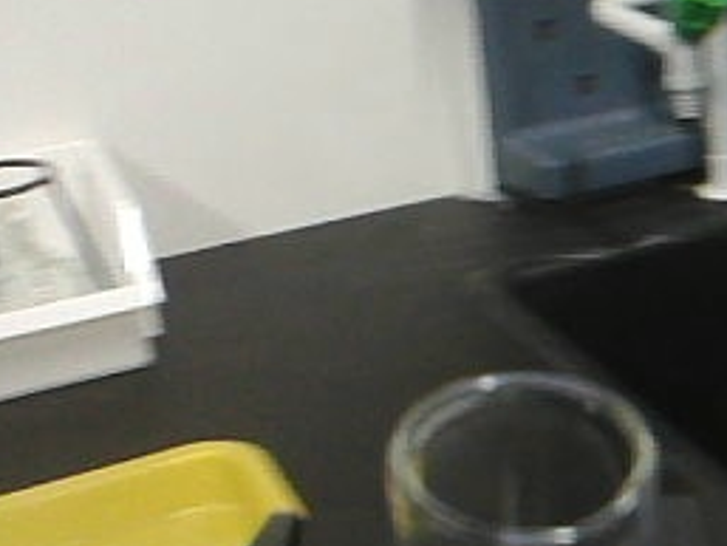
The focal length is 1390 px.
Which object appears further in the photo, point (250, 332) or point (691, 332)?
point (691, 332)

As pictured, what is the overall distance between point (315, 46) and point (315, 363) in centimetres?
33.6

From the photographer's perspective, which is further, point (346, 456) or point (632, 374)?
point (632, 374)

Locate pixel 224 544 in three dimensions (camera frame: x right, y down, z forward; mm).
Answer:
(-73, 147, 769)

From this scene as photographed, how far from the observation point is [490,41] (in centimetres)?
121.2

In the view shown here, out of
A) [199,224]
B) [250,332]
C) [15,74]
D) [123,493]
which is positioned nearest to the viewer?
[123,493]

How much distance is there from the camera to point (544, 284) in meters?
1.080

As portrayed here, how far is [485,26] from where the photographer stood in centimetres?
120.9

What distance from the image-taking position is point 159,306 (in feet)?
3.616

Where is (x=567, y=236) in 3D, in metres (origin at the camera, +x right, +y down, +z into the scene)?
(0.168, -0.029, 1.137)

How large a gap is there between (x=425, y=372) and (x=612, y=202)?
1.097 ft

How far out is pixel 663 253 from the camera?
110.6 centimetres

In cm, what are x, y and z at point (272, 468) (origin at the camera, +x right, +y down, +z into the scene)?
(-5.2, 11.7, 84.5)

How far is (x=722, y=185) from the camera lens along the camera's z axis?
46.37 inches

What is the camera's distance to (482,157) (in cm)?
125.7

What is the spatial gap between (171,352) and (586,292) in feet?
1.061

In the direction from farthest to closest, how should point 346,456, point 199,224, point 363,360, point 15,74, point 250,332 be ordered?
point 199,224 → point 15,74 → point 250,332 → point 363,360 → point 346,456

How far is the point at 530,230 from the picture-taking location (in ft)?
3.811

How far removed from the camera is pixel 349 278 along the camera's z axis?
1109 mm

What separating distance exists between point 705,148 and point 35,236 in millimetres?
570

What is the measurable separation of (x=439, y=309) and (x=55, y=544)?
1.159ft

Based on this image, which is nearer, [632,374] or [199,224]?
[632,374]

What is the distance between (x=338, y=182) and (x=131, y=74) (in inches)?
7.90
